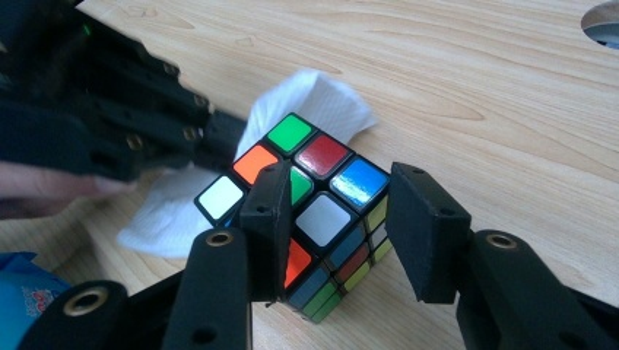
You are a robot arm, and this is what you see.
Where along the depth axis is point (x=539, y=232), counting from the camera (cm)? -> approximately 13.9 centimeters
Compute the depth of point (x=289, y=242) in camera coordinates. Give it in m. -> approximately 0.088 meters
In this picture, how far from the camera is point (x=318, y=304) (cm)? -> approximately 10.5 centimeters
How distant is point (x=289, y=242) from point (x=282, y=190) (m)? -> approximately 0.018 meters
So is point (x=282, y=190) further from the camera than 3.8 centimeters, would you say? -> yep
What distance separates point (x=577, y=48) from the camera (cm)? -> approximately 18.7 centimeters
